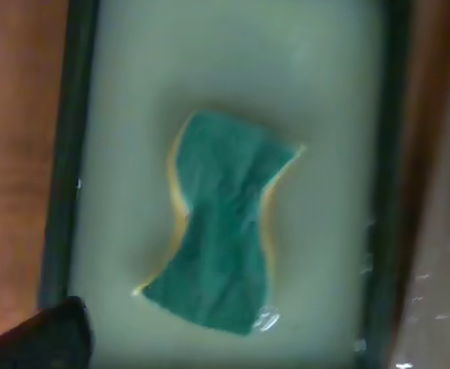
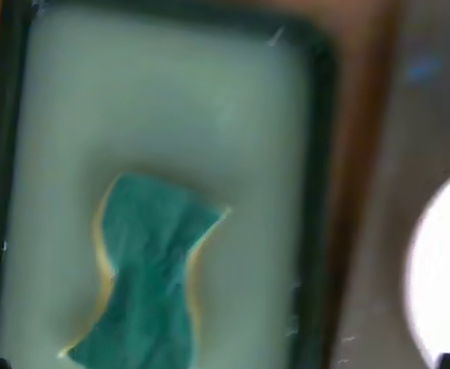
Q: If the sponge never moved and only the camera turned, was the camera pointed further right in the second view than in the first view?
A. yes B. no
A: A
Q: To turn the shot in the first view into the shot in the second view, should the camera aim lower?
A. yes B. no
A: B
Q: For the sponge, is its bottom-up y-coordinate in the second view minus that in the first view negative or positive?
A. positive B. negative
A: B
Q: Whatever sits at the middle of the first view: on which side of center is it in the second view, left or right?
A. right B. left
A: B
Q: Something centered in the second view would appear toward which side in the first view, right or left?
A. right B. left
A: A
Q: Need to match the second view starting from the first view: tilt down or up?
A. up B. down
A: A
